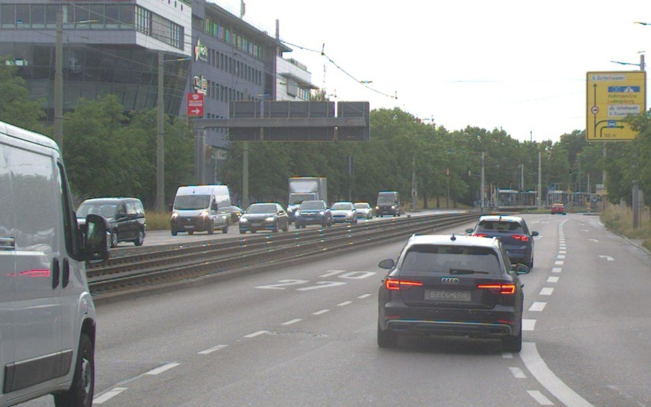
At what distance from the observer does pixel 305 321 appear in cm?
3139

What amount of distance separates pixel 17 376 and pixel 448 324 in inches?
449

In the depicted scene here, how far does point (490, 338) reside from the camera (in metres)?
22.9

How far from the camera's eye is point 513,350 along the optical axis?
23.5 metres

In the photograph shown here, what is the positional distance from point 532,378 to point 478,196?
2.48 metres

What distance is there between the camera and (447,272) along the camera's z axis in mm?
23197

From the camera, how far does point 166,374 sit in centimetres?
2102

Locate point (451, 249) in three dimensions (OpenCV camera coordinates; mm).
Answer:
(1485, 529, 23167)

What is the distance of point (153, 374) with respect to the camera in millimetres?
20909

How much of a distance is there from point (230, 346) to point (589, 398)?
23.6ft

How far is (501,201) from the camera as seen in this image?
22.9m

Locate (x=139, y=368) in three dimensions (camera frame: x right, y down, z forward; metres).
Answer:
(-2.05, 1.80, 21.85)

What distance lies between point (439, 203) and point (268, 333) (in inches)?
231

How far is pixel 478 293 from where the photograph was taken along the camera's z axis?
908 inches

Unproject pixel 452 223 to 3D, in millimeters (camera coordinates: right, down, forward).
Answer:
(1482, 225, 23101)

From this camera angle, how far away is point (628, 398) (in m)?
19.2
